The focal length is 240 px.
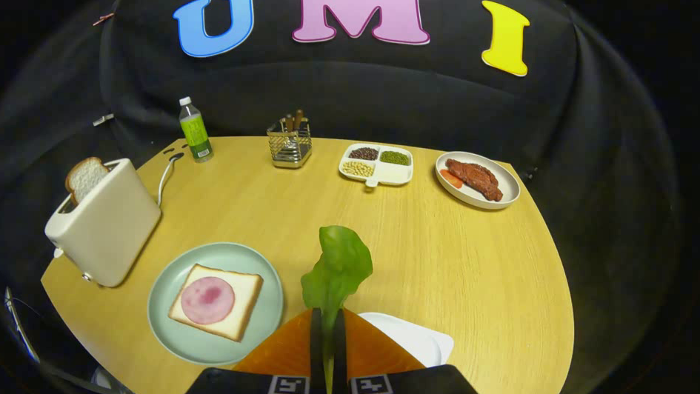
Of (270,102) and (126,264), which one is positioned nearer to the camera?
(126,264)

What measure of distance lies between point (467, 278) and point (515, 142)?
2.022 feet

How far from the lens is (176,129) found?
0.75 m

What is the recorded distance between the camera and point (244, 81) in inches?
24.04

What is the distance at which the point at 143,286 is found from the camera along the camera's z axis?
0.843ft

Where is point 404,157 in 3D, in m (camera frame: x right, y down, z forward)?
(0.129, -0.109, 0.561)

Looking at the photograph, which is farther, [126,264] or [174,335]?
[126,264]

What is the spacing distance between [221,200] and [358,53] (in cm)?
53.4

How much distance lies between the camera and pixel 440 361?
19.4 cm

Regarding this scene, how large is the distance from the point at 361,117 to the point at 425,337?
0.63m

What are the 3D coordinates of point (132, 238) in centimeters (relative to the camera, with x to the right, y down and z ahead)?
(-38.0, 7.5, 29.3)

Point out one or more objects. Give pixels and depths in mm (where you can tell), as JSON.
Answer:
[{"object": "cream toaster", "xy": [107, 231]}, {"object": "pale green plate", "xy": [266, 309], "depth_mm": 257}, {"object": "wooden table", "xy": [480, 272], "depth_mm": 315}, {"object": "green bottle", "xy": [195, 131], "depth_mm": 526}, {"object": "white tray", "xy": [416, 338], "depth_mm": 218}, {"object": "leafy greens", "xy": [338, 268]}]

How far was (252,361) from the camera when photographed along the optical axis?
0.234 feet

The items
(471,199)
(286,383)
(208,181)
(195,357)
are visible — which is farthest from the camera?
(208,181)

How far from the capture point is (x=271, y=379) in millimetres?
57

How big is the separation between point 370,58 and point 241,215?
542 mm

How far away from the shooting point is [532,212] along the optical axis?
1.394 ft

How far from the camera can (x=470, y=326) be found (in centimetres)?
24.4
